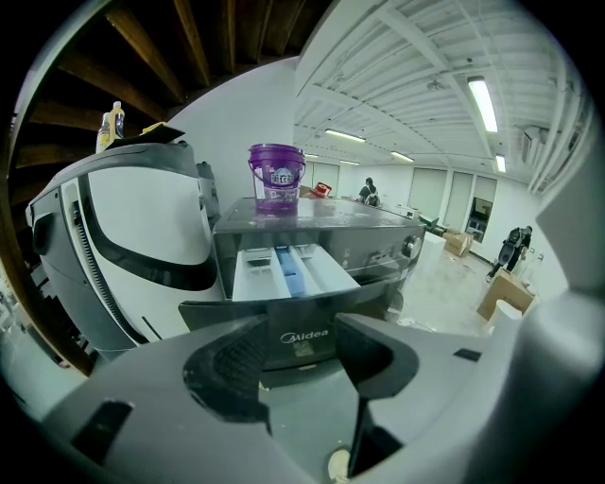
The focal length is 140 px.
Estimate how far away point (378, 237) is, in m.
0.307
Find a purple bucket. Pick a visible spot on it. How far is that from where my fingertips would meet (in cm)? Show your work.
Where the fingertips would meet: pixel (311, 309), depth ≈ 11.0 cm
Purple bucket: pixel (276, 165), depth ≈ 35.3 cm
Forward = object depth - fingertip depth = 35.3 - 11.0 = 24.3 cm
Right of the fingertips ≈ -7.5 cm
Down from the fingertips ≈ -26.6 cm
Straight-line distance = √(forward² + right² + down²) = √(24.3² + (-7.5)² + (-26.6)²) = 36.8 cm
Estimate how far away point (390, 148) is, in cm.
383.7
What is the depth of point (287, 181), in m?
0.382
